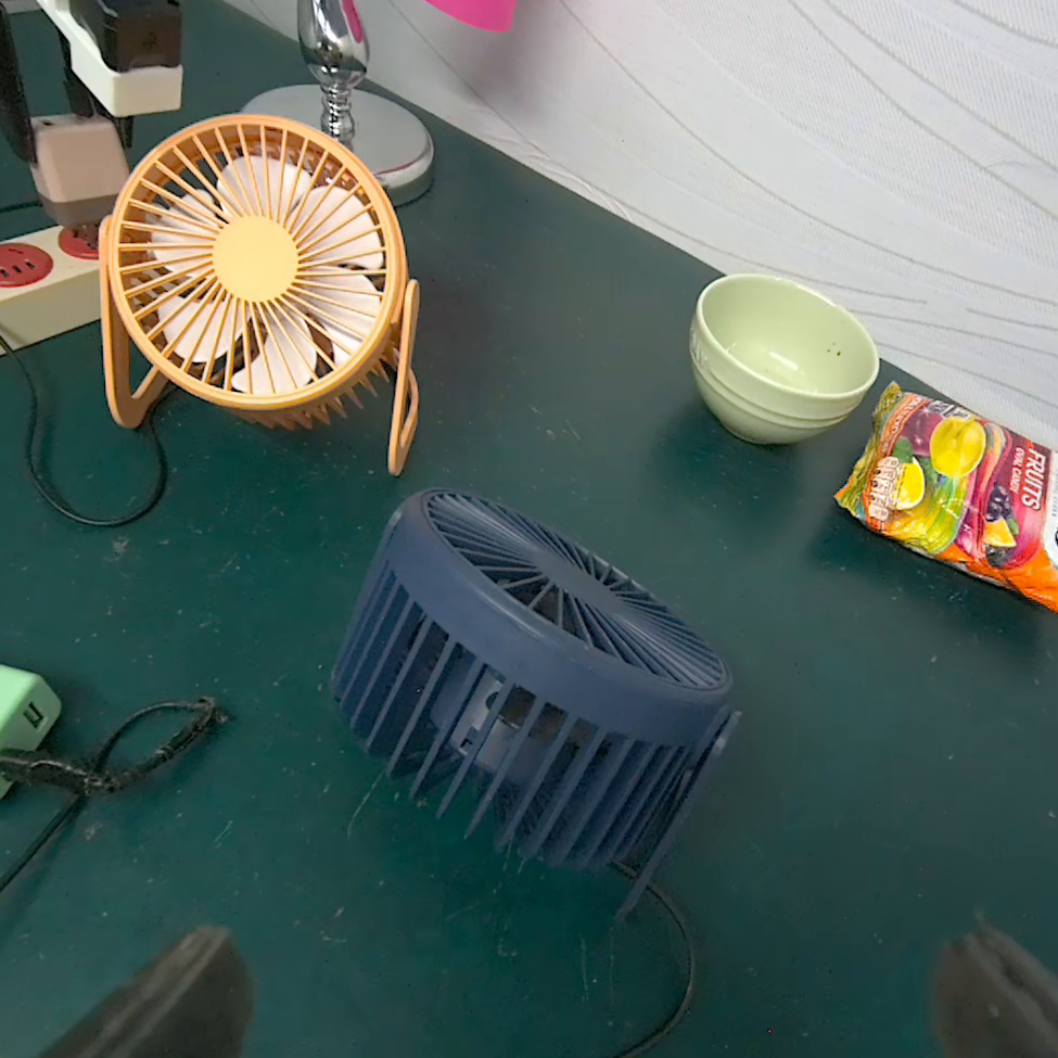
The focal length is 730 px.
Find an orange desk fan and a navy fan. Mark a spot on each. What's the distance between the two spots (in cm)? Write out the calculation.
Orange desk fan: pixel (254, 263), depth ≈ 35.2 cm
Navy fan: pixel (529, 670), depth ≈ 20.6 cm
Difference in the image plane ≈ 21.6 cm
Depth difference = 35.2 - 20.6 = 14.6 cm
Straight-line distance = √(difference in the image plane² + depth difference²) = √(21.6² + 14.6²) = 26.1 cm
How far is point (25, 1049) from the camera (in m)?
0.229
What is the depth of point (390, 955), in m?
0.265
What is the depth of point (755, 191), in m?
0.577
